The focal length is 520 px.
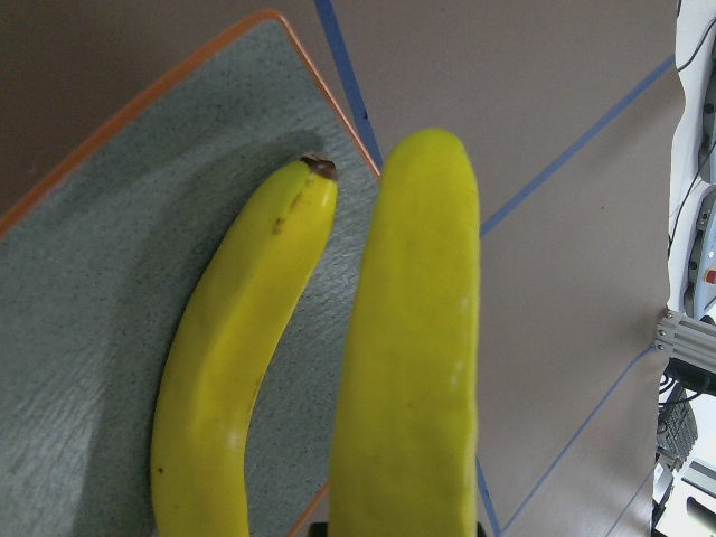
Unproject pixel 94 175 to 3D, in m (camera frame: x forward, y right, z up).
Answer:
(0.170, -0.086, 0.031)

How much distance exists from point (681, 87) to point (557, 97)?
24.3cm

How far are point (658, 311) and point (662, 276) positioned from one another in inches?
2.26

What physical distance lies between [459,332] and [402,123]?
0.221m

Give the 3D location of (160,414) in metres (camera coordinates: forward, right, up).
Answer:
(0.211, -0.080, -0.059)

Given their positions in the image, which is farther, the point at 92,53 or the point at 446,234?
the point at 92,53

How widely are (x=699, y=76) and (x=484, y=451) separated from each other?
738 mm

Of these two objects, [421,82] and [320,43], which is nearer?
[320,43]

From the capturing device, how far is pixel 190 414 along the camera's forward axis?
210mm

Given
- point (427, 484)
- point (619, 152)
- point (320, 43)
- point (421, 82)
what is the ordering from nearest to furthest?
point (427, 484)
point (320, 43)
point (421, 82)
point (619, 152)

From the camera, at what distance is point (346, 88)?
0.290 m

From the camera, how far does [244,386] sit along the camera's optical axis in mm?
224

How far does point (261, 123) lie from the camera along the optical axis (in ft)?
0.670

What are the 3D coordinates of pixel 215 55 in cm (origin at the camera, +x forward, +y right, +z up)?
(17.7, -4.9, 7.3)

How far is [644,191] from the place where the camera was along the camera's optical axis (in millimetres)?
584

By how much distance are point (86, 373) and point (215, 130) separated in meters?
0.100

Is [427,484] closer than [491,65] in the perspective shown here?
Yes

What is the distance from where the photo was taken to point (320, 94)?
0.209 meters

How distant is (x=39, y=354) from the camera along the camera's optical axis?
17.4cm

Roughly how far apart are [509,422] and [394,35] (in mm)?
406

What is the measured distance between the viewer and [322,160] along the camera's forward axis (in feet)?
0.715

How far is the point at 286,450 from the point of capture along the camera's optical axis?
10.56 inches

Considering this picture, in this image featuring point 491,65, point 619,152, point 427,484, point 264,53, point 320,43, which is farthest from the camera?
point 619,152
